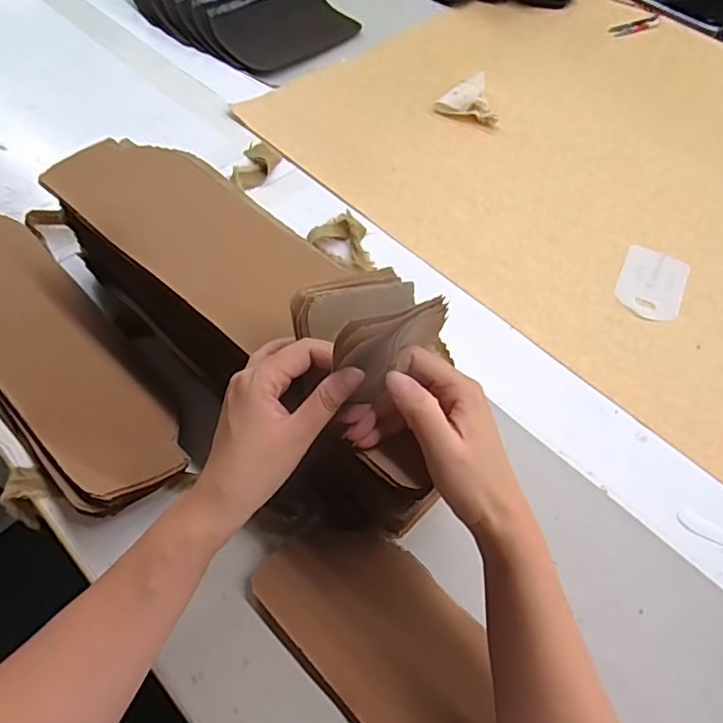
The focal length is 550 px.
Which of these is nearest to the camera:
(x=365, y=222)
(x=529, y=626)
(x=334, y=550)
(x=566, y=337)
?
(x=529, y=626)

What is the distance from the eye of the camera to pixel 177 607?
13.50 inches

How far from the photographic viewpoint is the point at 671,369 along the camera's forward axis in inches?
22.75

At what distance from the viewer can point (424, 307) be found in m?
0.35

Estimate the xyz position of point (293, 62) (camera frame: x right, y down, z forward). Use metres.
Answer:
(-0.107, -0.474, 0.869)

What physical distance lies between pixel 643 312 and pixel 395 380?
0.42 meters

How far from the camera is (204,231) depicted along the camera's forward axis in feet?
1.57

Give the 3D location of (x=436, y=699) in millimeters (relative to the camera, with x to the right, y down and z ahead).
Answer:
(53, 241, 391)

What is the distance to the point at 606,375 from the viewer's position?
57.4cm

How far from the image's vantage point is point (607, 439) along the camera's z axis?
52.7cm

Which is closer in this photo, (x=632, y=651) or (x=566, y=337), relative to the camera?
(x=632, y=651)

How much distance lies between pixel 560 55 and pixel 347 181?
482 mm

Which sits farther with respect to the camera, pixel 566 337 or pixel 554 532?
pixel 566 337

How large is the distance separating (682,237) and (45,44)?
98.2 cm

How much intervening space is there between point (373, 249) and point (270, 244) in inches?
7.49

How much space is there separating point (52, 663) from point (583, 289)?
59.6 cm

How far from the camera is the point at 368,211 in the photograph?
26.85 inches

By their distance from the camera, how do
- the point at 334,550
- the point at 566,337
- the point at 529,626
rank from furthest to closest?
1. the point at 566,337
2. the point at 334,550
3. the point at 529,626

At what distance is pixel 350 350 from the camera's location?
0.33 meters

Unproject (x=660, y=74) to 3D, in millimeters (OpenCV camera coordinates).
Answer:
(470, -452, 863)

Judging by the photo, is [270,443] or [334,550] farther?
[334,550]

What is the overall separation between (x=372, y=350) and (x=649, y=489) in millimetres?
331

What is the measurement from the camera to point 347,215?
654 millimetres
